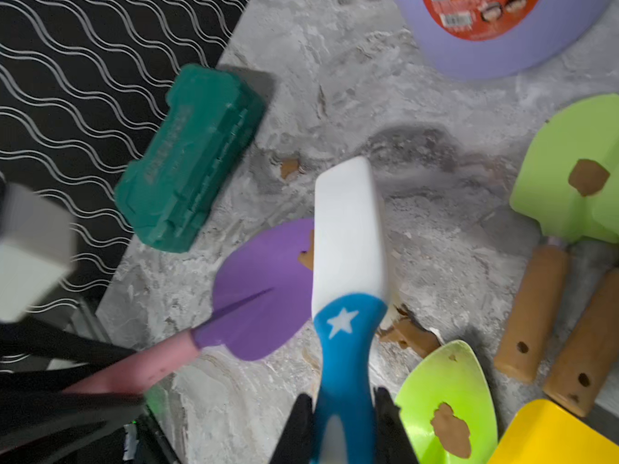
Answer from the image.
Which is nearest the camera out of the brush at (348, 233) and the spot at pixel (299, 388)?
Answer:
The brush at (348, 233) sits closer.
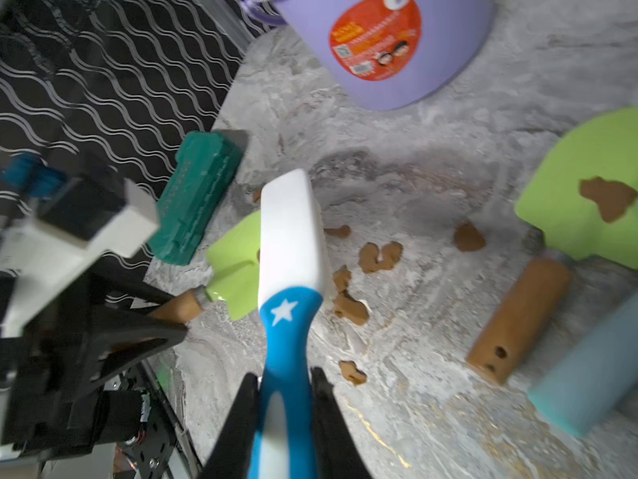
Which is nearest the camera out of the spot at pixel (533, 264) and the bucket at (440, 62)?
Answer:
The spot at pixel (533, 264) sits closer.
